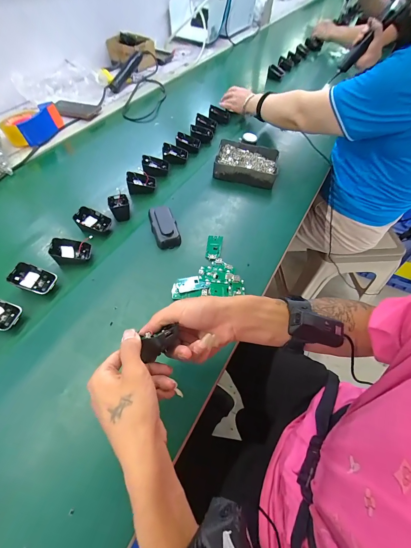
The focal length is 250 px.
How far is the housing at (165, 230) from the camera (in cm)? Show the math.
Edge pixels: (157, 206), (171, 249)
Physical span: about 9.4 cm
Span in pixels = sqrt((171 - 157)^2 + (249 - 206)^2) = 45 px
Depth = focal length * physical span / span in pixels = 250 * 9.4 / 45 = 52.2 cm
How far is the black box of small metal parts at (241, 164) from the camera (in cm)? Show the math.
Edge pixels: (215, 158), (277, 171)
Physical span: about 16.6 cm
Span in pixels = sqrt((277 - 215)^2 + (171 - 158)^2) = 63 px
Depth = focal length * physical span / span in pixels = 250 * 16.6 / 63 = 65.9 cm
